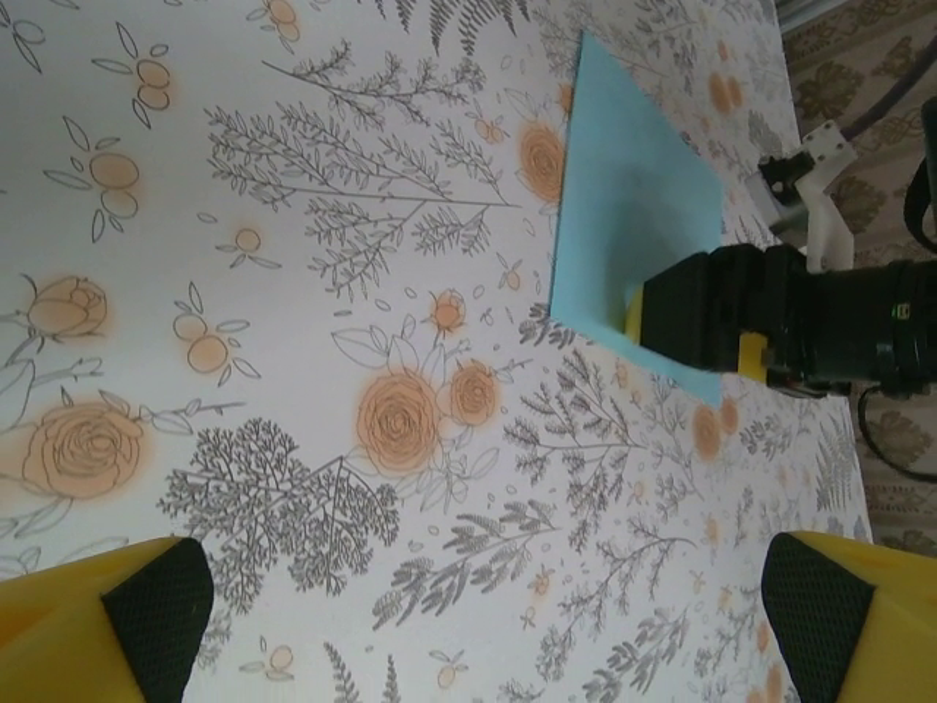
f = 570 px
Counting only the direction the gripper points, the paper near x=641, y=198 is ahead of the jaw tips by 0.321m.
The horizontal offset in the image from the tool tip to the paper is 0.110m right.
